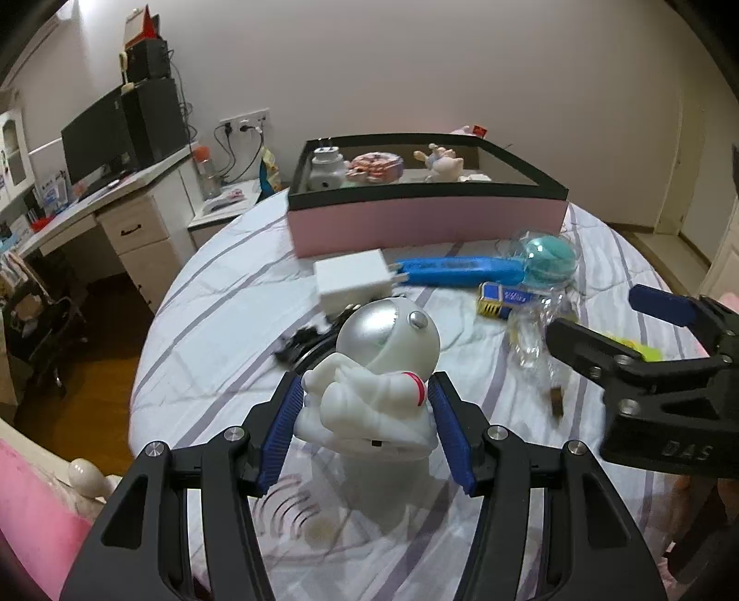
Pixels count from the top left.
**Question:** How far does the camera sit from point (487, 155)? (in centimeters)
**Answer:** 36.0 centimeters

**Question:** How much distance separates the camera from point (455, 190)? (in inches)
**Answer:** 8.4 inches

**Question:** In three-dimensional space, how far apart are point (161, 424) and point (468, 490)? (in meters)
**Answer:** 0.165 meters

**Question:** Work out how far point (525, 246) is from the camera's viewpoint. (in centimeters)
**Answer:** 20.0 centimeters

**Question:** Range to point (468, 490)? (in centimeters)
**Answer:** 6.1 centimeters

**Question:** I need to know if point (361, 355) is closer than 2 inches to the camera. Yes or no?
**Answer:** no

